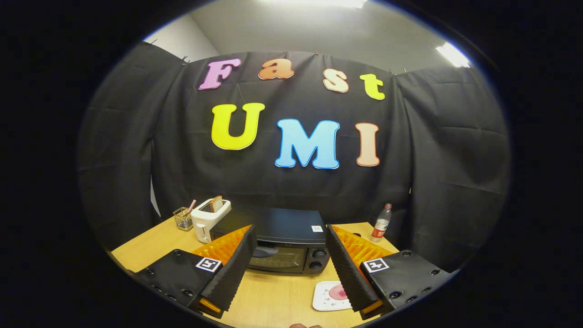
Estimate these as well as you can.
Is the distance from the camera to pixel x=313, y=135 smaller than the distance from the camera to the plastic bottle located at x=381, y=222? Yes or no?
no

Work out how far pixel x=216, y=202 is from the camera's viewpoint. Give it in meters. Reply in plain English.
Looking through the camera, pixel x=216, y=202 is about 0.500 meters away.

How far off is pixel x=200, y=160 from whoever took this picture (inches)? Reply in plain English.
Relative to the camera, pixel x=200, y=160 sits at a depth of 27.3 inches.

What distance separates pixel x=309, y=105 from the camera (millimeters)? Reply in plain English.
Pixel x=309, y=105 has a depth from the camera of 760 millimeters.

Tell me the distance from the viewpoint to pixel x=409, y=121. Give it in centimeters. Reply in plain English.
The depth of pixel x=409, y=121 is 75.8 centimeters.

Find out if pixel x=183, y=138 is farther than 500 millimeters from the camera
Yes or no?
yes

